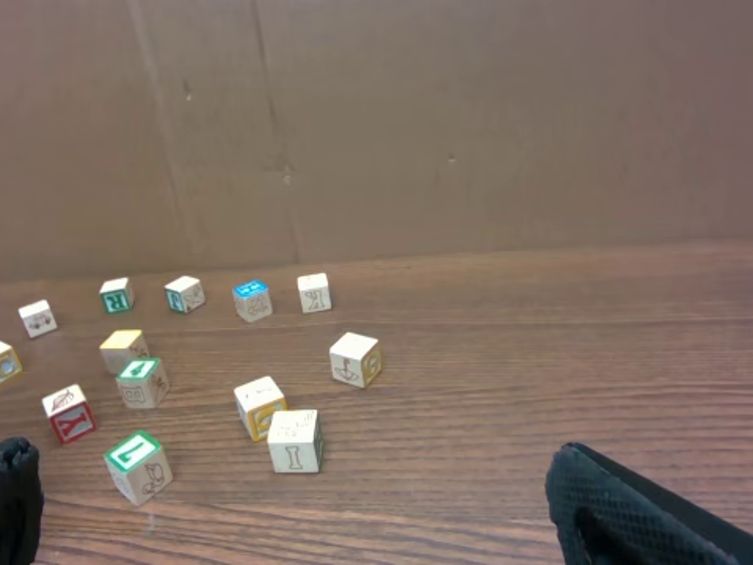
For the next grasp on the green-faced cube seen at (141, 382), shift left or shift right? Left, judging by the image.
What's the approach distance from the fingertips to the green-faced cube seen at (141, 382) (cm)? Estimated 27.2 centimetres.
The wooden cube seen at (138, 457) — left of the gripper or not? yep
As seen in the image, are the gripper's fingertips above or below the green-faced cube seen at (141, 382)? The gripper's fingertips appear below the green-faced cube seen at (141, 382) in the image.
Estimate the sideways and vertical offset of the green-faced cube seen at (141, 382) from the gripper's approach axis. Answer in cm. Go 13.7 centimetres to the left and 17.8 centimetres down.
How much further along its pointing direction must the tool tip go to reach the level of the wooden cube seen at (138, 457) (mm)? 181 millimetres ahead.
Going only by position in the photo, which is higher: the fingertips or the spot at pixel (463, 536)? The fingertips are higher in the photo.
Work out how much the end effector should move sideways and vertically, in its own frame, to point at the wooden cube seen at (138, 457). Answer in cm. To center the wooden cube seen at (138, 457) on the tool axis, the gripper moves 11.1 centimetres to the left and 17.2 centimetres down.
